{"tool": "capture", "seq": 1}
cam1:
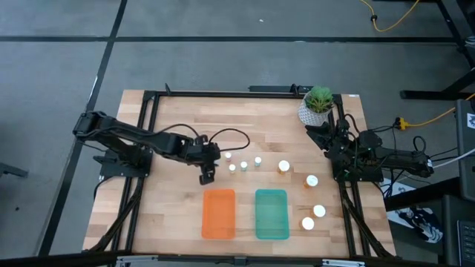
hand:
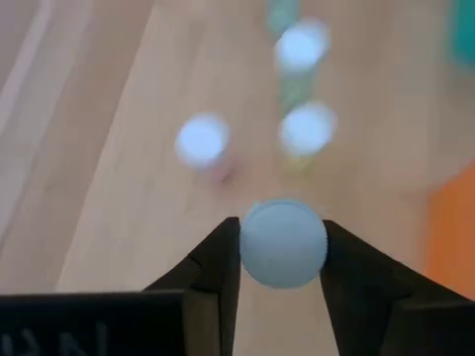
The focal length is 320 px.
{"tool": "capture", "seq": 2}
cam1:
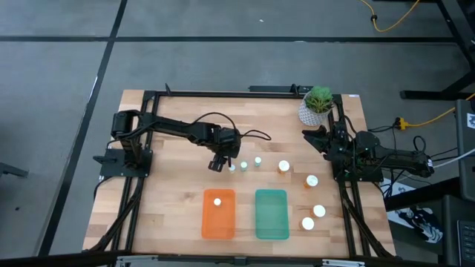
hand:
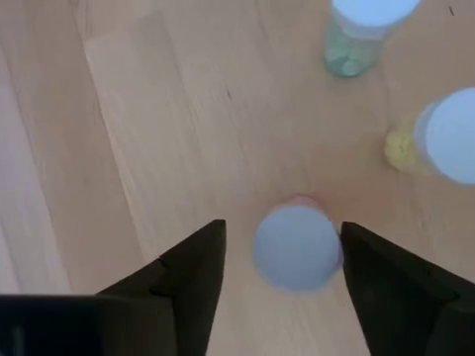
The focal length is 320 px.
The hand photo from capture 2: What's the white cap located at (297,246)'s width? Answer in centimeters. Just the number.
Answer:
2.7
